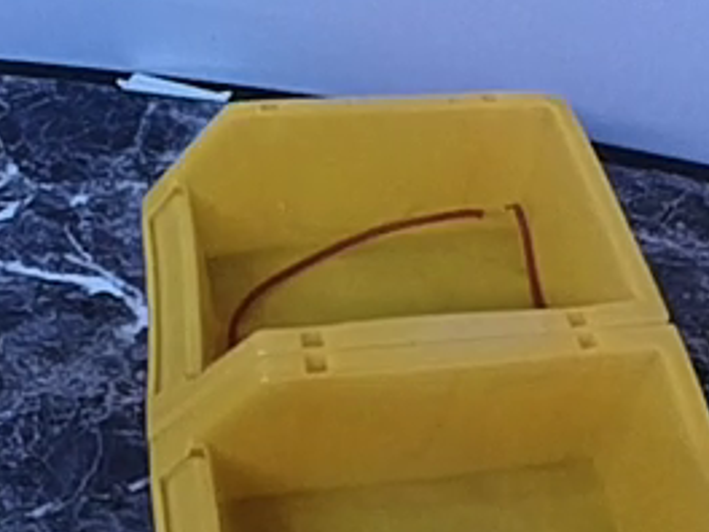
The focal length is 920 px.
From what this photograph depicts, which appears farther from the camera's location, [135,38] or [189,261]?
[135,38]

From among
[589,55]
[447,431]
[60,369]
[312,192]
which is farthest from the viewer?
[589,55]

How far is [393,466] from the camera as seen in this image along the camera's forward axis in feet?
1.068

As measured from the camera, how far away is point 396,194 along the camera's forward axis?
394 millimetres

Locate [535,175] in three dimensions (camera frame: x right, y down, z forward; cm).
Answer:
(7.8, -3.9, 39.1)

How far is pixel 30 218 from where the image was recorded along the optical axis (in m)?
0.414

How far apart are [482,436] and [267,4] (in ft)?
0.869

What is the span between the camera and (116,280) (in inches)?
15.53

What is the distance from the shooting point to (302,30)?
48.2 cm

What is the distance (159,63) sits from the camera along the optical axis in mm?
507

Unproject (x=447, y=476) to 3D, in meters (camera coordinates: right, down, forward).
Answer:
(0.035, 0.079, 0.340)

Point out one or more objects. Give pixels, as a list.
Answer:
- thin red-brown strand (390, 227)

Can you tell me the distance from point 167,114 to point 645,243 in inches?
9.84

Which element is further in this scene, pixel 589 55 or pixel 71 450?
pixel 589 55

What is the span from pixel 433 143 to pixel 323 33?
13.7 centimetres

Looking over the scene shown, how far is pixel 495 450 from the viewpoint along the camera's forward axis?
0.329 m

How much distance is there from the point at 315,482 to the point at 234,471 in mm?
32

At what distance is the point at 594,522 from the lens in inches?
13.12
